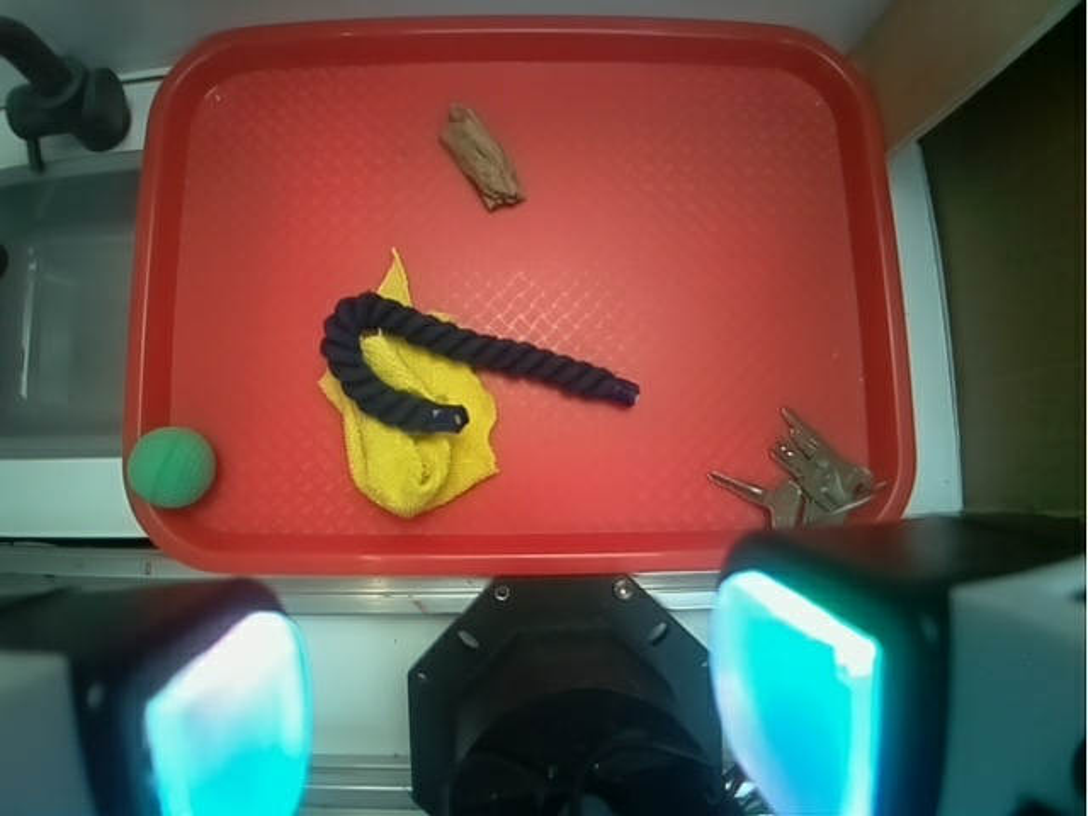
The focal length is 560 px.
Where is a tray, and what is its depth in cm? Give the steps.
Location: (697, 247)
Endpoints: (133, 296), (900, 296)
Apparent span = 900 - 133 = 767 px
Real span: about 42.2 cm
Depth = focal length * real span / apparent span = 560 * 42.2 / 767 = 30.8 cm
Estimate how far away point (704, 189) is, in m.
0.319
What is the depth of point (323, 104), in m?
0.321
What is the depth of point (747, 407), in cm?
30.7
